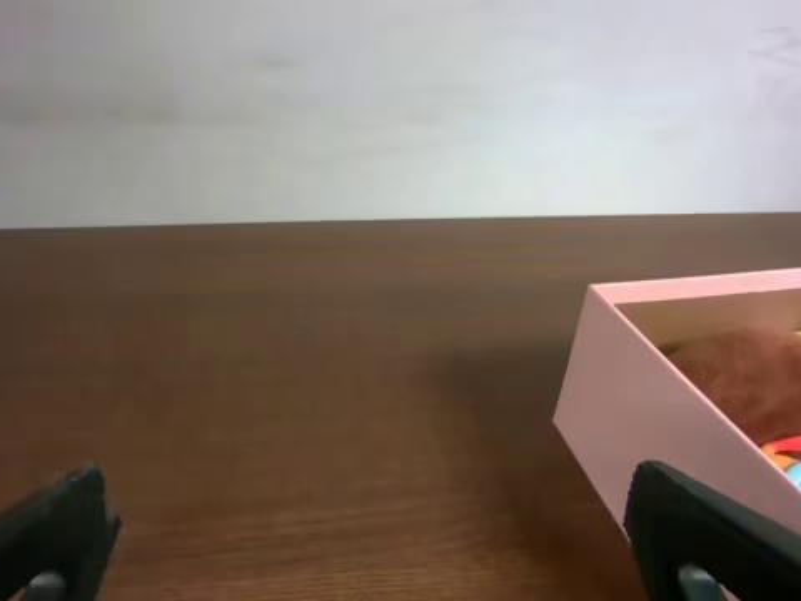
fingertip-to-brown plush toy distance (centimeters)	27.3
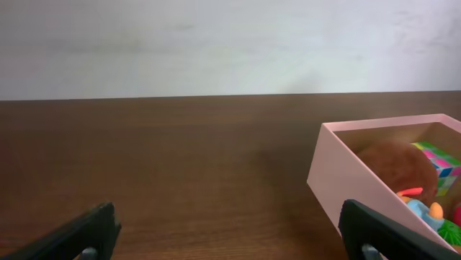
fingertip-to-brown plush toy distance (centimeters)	27.4
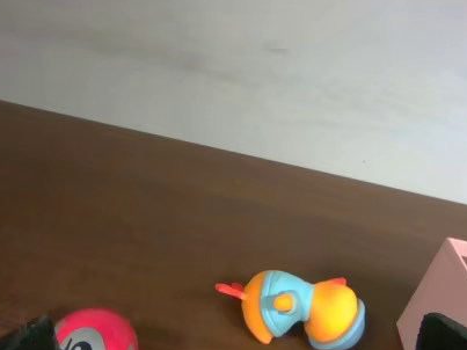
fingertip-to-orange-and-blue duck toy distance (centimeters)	19.4
